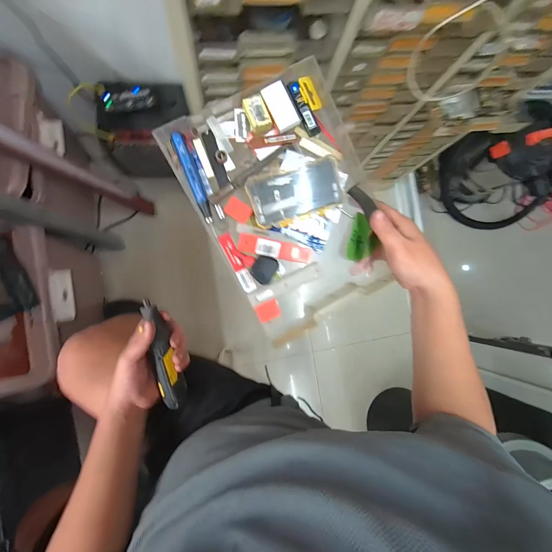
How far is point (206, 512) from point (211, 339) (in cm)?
75.8

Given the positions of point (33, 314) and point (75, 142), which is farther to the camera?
point (75, 142)

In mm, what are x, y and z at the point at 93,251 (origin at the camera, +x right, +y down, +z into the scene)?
(-730, -98, 1009)

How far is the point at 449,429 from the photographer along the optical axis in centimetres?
29.3

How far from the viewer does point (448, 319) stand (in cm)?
35.5

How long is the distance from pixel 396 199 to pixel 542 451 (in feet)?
3.135

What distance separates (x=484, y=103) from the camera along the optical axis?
1.914 feet

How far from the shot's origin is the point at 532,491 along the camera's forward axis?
0.187 metres

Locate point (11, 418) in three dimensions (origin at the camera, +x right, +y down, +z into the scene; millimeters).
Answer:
(-649, 350, 618)

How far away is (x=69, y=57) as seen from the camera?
2.292 feet

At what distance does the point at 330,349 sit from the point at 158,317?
0.845 meters

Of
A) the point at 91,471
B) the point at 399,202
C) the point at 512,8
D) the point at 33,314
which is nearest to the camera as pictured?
the point at 91,471

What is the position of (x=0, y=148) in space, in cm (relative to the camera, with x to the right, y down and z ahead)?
(-59.4, -27.6, 54.4)

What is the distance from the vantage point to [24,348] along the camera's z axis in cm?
59.9

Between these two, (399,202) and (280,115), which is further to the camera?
(399,202)

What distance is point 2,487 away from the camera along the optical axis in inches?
23.54

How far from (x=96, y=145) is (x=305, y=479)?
4.090ft

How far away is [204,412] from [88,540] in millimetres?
191

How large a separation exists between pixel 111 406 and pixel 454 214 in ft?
5.346

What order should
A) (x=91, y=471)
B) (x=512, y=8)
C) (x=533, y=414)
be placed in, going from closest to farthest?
1. (x=91, y=471)
2. (x=512, y=8)
3. (x=533, y=414)

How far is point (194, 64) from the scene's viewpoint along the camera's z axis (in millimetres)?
397

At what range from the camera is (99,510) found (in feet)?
1.083

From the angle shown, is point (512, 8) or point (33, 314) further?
point (33, 314)
